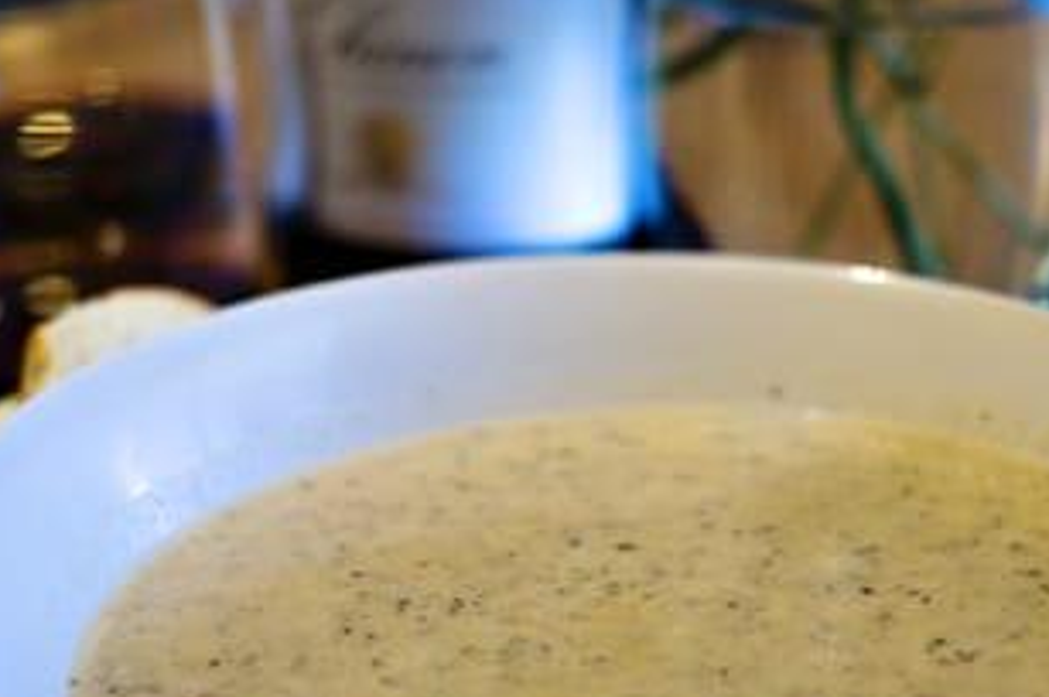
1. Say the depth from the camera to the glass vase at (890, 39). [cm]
55.1
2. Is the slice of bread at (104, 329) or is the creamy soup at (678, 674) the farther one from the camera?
slice of bread
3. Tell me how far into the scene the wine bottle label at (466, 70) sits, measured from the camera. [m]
0.585
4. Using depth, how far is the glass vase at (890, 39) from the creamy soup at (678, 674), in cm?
17.4
